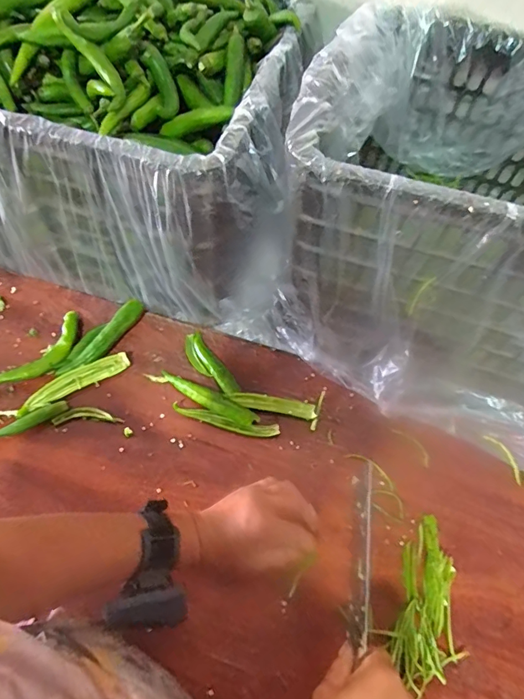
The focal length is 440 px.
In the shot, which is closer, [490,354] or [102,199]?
[102,199]

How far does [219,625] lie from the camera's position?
1.415ft

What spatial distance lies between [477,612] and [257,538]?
9.92 inches

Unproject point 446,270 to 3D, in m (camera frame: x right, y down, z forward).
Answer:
(0.174, -0.075, 0.419)

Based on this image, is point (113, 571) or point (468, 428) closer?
point (113, 571)

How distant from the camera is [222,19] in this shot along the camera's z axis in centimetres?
50.9

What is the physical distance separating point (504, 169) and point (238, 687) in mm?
722

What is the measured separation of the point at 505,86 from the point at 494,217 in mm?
321

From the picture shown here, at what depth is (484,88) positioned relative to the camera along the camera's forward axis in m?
0.57

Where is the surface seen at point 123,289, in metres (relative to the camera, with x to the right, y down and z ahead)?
(-0.188, -0.081, 0.603)

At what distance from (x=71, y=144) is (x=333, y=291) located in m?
0.29

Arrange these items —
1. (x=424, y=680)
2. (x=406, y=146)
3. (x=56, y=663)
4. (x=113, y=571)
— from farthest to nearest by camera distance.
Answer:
(x=406, y=146), (x=424, y=680), (x=113, y=571), (x=56, y=663)

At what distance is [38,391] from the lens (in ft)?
1.73

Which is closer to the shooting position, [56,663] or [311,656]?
[56,663]

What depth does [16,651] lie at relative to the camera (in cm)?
22.2

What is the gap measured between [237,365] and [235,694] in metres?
0.34

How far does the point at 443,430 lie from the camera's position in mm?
538

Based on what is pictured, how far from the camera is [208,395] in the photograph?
536mm

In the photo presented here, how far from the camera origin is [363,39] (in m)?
0.49

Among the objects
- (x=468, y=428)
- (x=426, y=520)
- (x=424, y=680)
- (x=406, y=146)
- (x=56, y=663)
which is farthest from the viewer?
(x=406, y=146)

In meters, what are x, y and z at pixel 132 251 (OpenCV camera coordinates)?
(-0.153, -0.116, 0.526)

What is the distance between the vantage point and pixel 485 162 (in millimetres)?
632

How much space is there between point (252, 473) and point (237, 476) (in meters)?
0.02
